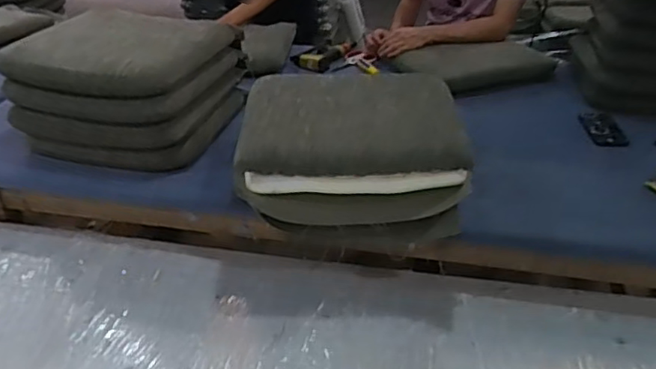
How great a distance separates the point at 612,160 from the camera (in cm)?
132.9

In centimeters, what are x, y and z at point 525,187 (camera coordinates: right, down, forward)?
(39.9, 0.7, 118.4)

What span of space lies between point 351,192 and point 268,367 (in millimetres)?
342

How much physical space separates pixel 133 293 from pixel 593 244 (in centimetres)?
90.9

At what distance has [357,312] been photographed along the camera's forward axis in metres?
1.137

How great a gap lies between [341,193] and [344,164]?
5.1 centimetres

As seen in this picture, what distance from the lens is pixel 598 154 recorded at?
135.4cm

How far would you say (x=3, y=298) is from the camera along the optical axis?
46.73 inches

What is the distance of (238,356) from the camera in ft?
3.475

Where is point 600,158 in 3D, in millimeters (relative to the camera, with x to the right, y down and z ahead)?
(623, -59, 1335)

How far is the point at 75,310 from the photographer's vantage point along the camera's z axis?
115.1cm

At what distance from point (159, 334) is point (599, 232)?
85.3 cm

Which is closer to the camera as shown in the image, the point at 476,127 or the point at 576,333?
the point at 576,333

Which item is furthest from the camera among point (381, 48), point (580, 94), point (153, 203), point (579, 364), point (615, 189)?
point (381, 48)

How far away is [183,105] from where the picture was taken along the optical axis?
50.64 inches

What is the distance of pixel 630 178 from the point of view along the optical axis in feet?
4.099

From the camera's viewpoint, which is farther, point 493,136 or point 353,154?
point 493,136

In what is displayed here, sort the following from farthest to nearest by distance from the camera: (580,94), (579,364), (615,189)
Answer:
(580,94)
(615,189)
(579,364)

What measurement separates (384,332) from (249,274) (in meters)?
0.323

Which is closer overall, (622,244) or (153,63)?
(622,244)

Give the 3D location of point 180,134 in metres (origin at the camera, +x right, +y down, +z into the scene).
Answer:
(-0.328, -0.111, 1.303)

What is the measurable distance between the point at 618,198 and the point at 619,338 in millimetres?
280

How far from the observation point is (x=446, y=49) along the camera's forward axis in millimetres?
1801
